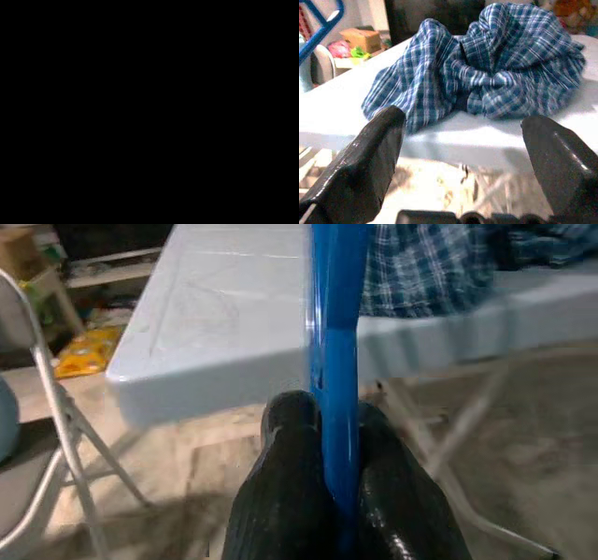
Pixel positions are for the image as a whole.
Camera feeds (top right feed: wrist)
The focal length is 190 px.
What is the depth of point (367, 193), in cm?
6.4
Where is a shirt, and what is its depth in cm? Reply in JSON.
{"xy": [486, 60], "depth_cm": 24.4}
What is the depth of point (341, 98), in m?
0.32
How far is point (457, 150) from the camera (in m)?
0.20
